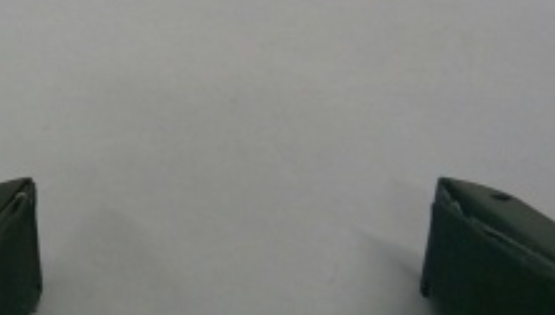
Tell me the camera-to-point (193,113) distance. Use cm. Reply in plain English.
Roughly 13.2 cm from the viewpoint.
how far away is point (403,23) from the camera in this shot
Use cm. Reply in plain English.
Estimated at 16.1 cm.
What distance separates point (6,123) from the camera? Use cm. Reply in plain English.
Looks like 12.2 cm.
